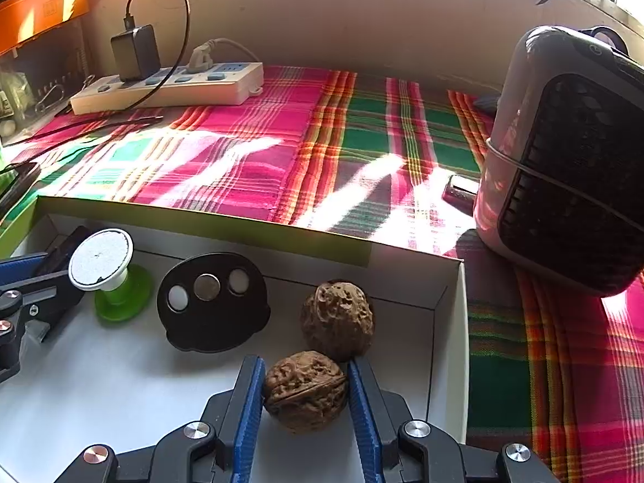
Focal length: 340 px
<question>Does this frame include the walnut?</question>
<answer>Yes</answer>
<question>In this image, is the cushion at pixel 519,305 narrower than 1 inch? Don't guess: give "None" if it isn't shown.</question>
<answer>None</answer>
